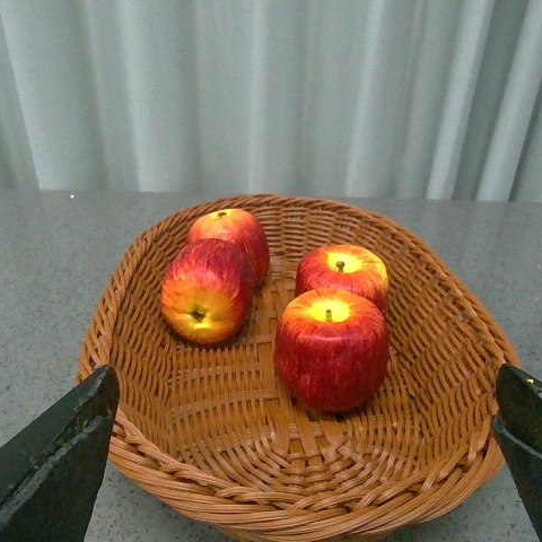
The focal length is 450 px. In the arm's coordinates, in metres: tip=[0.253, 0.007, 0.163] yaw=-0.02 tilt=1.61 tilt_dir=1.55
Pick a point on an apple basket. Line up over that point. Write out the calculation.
Apple basket: at (212, 437)
Going straight down, the gripper lands: below the image
Gap right in the image ~ -0.031 m
Gap up in the image ~ 0.103 m
Image right, in the arm's axes = (cos(yaw), sin(yaw)) = (cos(-0.02), sin(-0.02)) = (1.000, -0.020)
Image up, in the arm's axes = (-sin(yaw), cos(yaw)) = (0.020, 1.000)
Move = gap right * image right + gap up * image up = -0.031 * (1.000, -0.020) + 0.103 * (0.020, 1.000) = (-0.029, 0.104) m
New position = tip + move = (0.253, 0.007) + (-0.029, 0.104) = (0.224, 0.111) m
Distance to move = sqrt((-0.029)**2 + 0.104**2) = 0.108 m
Lined up before moving (within 0.02 m)? 0.108 >= 0.02, so no
